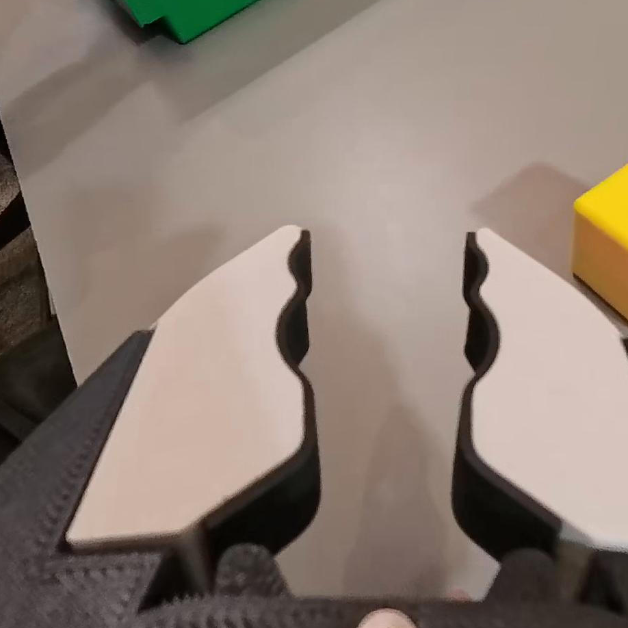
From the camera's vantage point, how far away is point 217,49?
1.226 feet

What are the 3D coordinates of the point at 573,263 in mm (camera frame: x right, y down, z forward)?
(99, -20, 195)

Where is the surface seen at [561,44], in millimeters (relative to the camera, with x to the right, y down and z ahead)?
(135, -146, 269)

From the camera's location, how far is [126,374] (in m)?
0.091

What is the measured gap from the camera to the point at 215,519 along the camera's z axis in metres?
0.070

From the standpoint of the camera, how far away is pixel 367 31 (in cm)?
33.1

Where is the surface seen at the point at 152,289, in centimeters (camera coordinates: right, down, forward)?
(-7.4, -1.4, 27.7)

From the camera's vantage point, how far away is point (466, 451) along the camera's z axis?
0.244ft

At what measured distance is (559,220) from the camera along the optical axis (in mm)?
218

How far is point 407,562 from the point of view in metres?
0.177

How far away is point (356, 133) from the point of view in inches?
11.25

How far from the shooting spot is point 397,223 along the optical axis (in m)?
0.247
